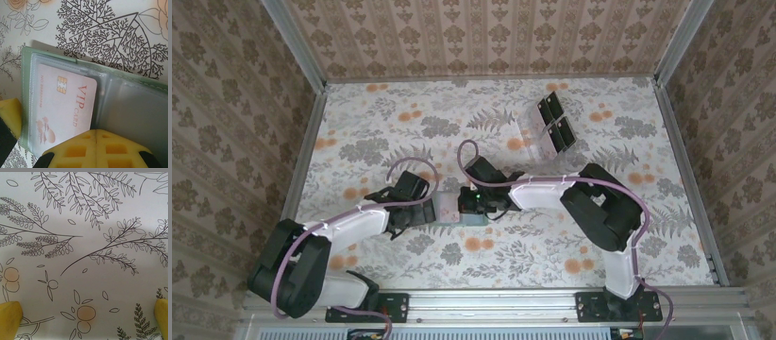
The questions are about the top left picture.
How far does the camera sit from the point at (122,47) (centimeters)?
About 7.9 cm.
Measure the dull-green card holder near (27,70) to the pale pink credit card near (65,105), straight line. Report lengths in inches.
Somewhere around 2.0 in.
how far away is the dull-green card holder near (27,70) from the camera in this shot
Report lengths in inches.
The depth is 4.9 in.
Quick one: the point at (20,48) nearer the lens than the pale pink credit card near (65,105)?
No
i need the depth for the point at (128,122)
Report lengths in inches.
3.1 in, roughly.
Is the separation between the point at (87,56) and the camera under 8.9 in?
Yes
